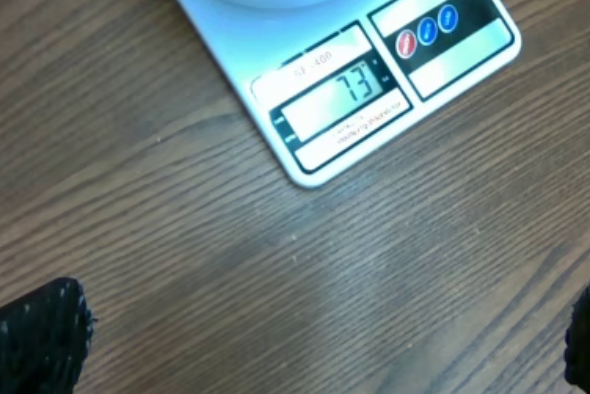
Input: The display at <353, 88> width in millimeters? No need to be exact.
Output: 21 mm.
Input: Next: overall length of the display at <353, 88>.
1. 112 mm
2. 50 mm
3. 75 mm
Output: 2
